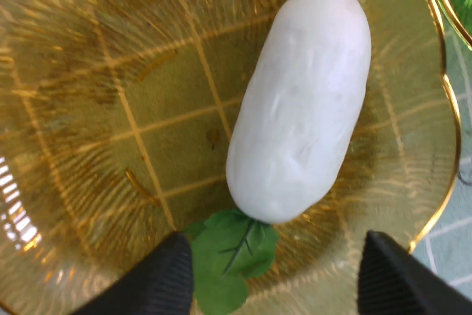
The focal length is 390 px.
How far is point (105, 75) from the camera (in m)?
0.212
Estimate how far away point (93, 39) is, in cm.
20.6
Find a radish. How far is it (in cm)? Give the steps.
Pixel: (303, 101)
Opposite edges: (246, 90), (354, 126)
Size in the image = √((354 - 246)² + (126 - 90)²) = 114 px
True size ≈ 5.4 cm
Distance from the camera = focal length × true size / size in the image = 390 × 5.4 / 114 = 18.5 cm
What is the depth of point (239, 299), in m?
0.207
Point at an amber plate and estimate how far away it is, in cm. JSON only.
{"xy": [118, 73], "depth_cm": 21.3}
